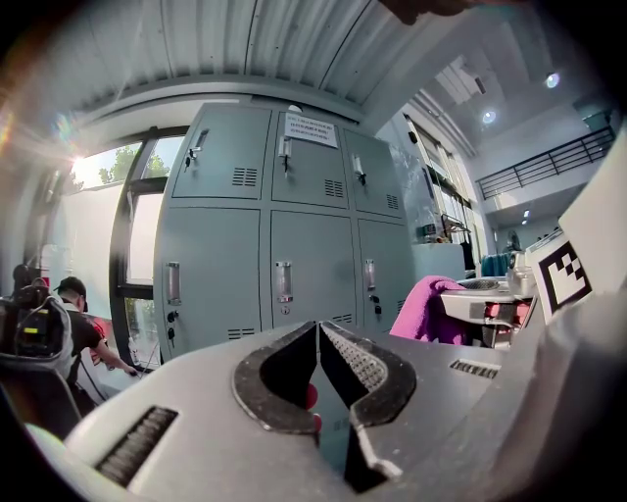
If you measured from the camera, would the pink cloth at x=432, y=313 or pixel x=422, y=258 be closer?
the pink cloth at x=432, y=313
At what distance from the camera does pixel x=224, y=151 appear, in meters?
around 0.371 meters
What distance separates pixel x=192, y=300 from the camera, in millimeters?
around 296 millimeters
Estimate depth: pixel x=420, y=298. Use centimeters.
around 14.8 centimeters
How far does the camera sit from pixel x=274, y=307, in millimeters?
around 366 millimeters
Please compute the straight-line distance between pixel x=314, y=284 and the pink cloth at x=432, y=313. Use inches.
around 12.0 inches
